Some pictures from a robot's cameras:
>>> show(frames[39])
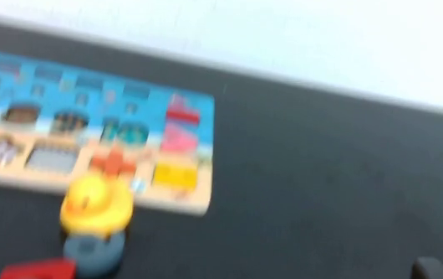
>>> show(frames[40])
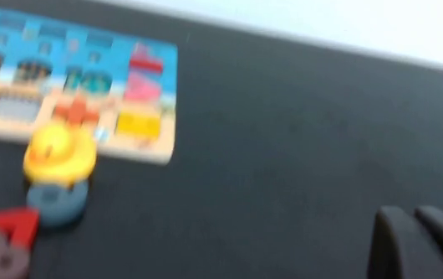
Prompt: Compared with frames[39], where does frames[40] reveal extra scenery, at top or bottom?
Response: Bottom.

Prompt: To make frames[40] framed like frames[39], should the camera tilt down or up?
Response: Up.

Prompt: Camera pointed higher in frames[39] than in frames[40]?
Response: Yes.

